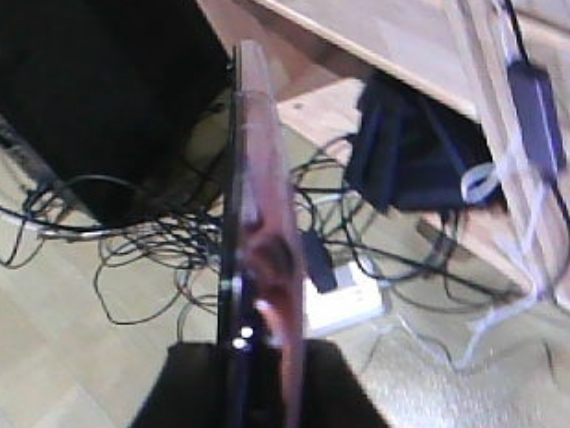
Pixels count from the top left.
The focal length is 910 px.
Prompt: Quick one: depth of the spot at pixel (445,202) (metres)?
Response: 1.225m

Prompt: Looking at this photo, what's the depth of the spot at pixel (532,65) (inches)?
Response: 28.0in

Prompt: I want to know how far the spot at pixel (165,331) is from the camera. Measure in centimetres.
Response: 147.1cm

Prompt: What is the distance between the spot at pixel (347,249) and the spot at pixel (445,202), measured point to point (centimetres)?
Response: 22.5cm

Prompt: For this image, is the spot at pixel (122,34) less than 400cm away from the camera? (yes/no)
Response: yes

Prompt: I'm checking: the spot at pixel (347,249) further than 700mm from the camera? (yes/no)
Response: yes

